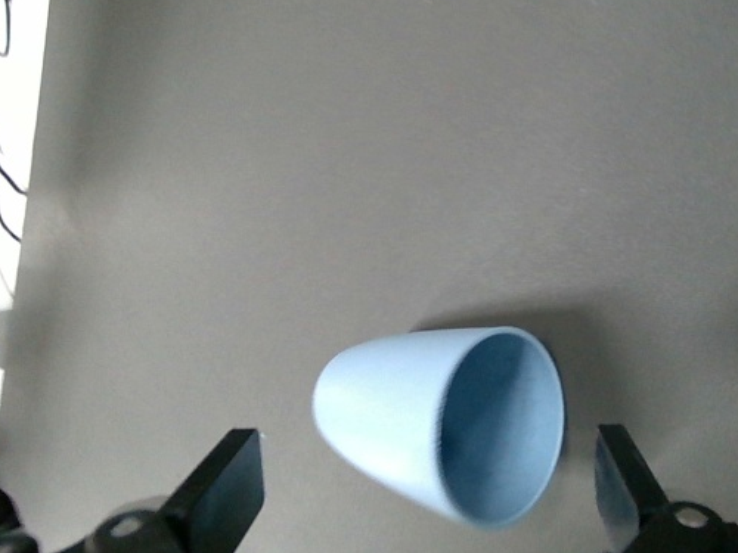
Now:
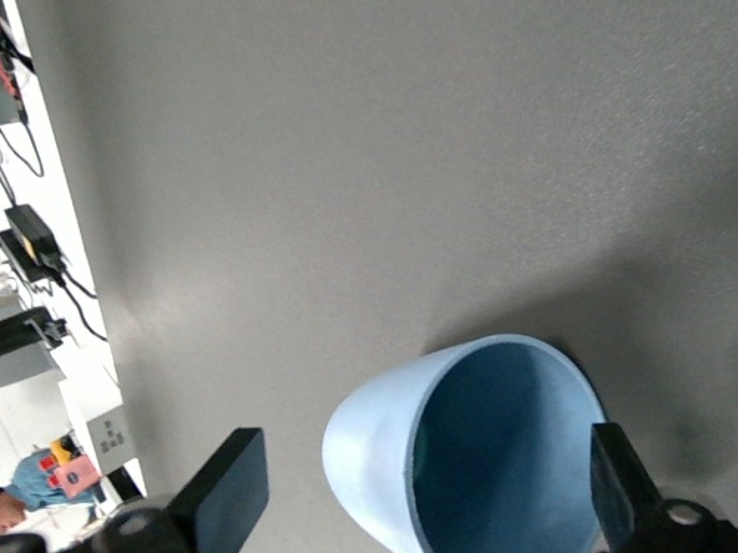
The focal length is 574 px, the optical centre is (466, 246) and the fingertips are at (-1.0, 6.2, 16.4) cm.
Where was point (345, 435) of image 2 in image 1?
[347, 388]
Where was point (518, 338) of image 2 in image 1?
[520, 332]
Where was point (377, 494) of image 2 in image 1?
[387, 443]
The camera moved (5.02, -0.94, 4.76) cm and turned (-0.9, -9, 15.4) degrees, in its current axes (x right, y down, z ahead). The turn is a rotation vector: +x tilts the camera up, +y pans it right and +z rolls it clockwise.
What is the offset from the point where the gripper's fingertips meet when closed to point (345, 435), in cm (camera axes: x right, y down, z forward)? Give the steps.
Match in image 1: (347, 388)
Lens distortion: small
Without the rotation = (347, 388) rotated by (0.9, 9, -15.4) degrees = (478, 391)
Disparity in x = 478 − 345 = 133 px
Pixels from centre = 478 − 466 = 12 px
Depth = (focal length × move right − pixels from centre × move ahead) ÷ disparity = (574 × 5.02 − 12 × 4.76) ÷ 133 = (2881.48 − 57.12) ÷ 133 = 2824.36 ÷ 133 = 21.2 cm
Right of the camera = (x − centre x) × depth ÷ focal length = (345 − 466) × 21.2 ÷ 574 = -4.5 cm
Down from the camera = (y − centre y) × depth ÷ focal length = (435 − 246) × 21.2 ÷ 574 = 7.0 cm
From the fingertips = (right, down, depth) − fingertips = (-4.5, 7.0, 21.2) − (-1.0, 6.2, 16.4) = (-3.5, 0.8, 4.8) cm
Between the fingers? no
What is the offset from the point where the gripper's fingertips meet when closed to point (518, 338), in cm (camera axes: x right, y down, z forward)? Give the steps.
Match in image 1: (520, 332)
Lens distortion: small
Without the rotation = (520, 332) rotated by (0.9, 9, -15.4) degrees = (632, 295)
Disparity in x = 632 − 518 = 114 px
Pixels from centre = 632 − 466 = 166 px
Depth = (focal length × move right − pixels from centre × move ahead) ÷ disparity = (574 × 5.02 − 166 × 4.76) ÷ 114 = (2881.48 − 790.16) ÷ 114 = 2091.32 ÷ 114 = 18.3 cm
Right of the camera = (x − centre x) × depth ÷ focal length = (518 − 466) × 18.3 ÷ 574 = 1.7 cm
Down from the camera = (y − centre y) × depth ÷ focal length = (338 − 246) × 18.3 ÷ 574 = 2.9 cm
From the fingertips = (right, down, depth) − fingertips = (1.7, 2.9, 18.3) − (-1.0, 6.2, 16.4) = (2.7, -3.3, 1.9) cm
Between the fingers? no
